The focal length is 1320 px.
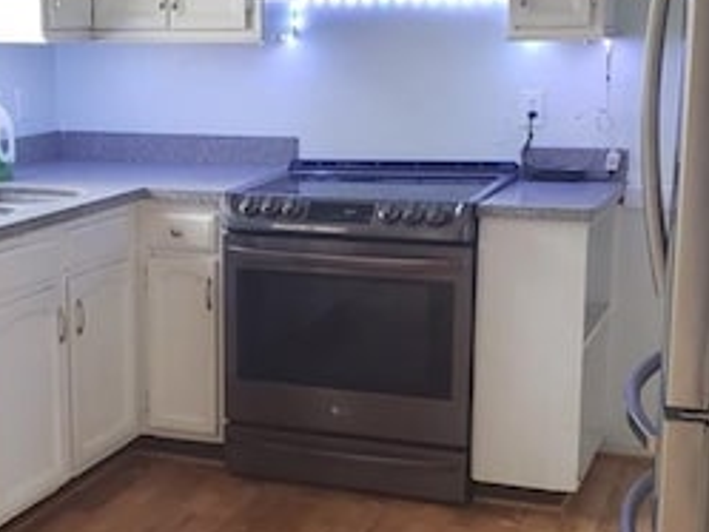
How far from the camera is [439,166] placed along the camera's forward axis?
14.9ft

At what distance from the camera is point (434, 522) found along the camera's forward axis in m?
3.91

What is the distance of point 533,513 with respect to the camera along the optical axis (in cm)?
400

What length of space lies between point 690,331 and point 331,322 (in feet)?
7.10

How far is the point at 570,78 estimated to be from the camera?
172 inches

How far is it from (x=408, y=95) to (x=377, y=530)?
153cm

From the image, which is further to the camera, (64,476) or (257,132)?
(257,132)

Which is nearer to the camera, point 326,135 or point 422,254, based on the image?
point 422,254

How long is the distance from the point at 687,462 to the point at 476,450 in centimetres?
206

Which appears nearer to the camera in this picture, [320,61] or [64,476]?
[64,476]

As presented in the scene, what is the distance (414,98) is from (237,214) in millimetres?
844

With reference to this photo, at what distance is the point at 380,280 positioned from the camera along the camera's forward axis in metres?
3.95

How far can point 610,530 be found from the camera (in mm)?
3912

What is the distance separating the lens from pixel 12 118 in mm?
4656

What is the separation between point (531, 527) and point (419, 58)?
1612 mm

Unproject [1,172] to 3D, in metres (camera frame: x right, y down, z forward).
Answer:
(-1.16, -0.31, 4.22)

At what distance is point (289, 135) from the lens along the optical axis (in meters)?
4.69

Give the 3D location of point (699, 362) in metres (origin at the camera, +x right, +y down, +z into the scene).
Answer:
(0.48, 0.14, 1.94)

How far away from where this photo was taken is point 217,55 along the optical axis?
470 cm

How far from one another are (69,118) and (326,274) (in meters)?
1.47

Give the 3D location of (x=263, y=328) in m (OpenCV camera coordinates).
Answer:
(-0.29, 0.20, 4.12)
